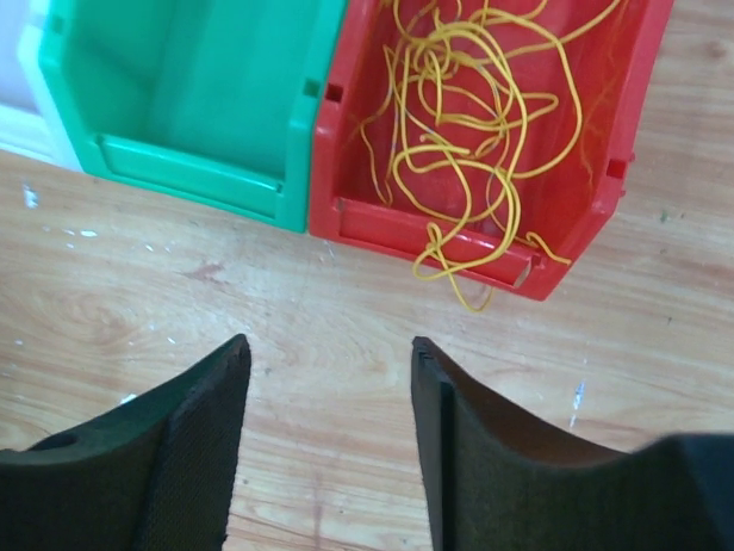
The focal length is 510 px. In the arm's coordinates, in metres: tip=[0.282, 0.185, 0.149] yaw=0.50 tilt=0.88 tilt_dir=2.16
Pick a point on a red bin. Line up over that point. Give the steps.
Red bin: pixel (364, 227)
Spot straight below the gripper: (366, 320)
Gap right in the image ≈ 0.002 m
Gap up in the image ≈ 0.047 m
Image right, in the arm's axes = (cos(yaw), sin(yaw)) = (cos(0.50), sin(0.50)) = (0.878, 0.479)
Image up, in the arm's axes = (-sin(yaw), cos(yaw)) = (-0.479, 0.878)
Move = gap right × image right + gap up × image up = 0.002 × (0.878, 0.479) + 0.047 × (-0.479, 0.878) = (-0.021, 0.042) m
Goal = tip + move = (0.282, 0.185) + (-0.021, 0.042) = (0.261, 0.227) m
Length of the move = √((-0.021)² + 0.042²) = 0.047 m
Already lined up (within 0.02 m)? 0.047 ≥ 0.02, so no
